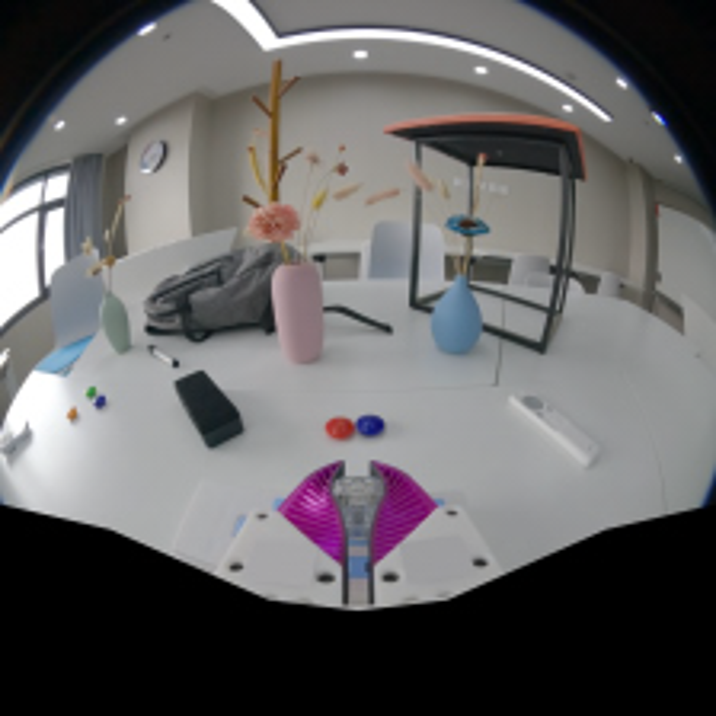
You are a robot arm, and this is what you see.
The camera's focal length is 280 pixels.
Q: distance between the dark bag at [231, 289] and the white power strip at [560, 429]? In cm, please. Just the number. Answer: 60.1
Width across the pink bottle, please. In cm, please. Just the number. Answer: 6.8
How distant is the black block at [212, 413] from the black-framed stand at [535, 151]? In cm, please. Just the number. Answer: 71.7
